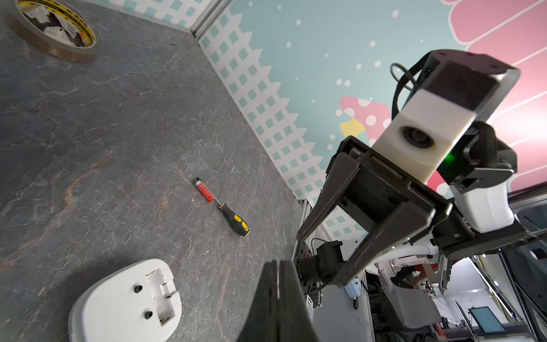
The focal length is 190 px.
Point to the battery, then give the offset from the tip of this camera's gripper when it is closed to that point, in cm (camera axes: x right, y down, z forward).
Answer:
[204, 191], offset (-14.6, -0.3, 29.3)

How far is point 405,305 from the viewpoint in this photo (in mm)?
1447

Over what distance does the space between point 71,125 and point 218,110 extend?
0.34 meters

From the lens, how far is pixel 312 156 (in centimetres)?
73.7

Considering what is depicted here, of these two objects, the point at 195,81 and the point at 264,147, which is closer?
the point at 195,81

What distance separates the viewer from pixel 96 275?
22.3 cm

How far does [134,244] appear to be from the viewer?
26.5 cm

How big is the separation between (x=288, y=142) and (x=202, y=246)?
487mm

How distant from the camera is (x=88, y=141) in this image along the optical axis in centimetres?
27.1

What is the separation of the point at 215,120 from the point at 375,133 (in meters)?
0.52

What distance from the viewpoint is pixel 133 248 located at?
0.26 m

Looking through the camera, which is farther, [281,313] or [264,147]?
[264,147]

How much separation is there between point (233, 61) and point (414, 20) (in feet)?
1.84

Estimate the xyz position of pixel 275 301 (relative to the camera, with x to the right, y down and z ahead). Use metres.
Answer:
(0.000, 0.046, 0.070)

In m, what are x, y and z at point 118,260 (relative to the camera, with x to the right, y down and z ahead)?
(-0.202, 0.112, 0.244)

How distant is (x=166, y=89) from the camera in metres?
0.43

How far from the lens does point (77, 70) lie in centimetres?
29.7

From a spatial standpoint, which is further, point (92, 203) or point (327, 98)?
point (327, 98)
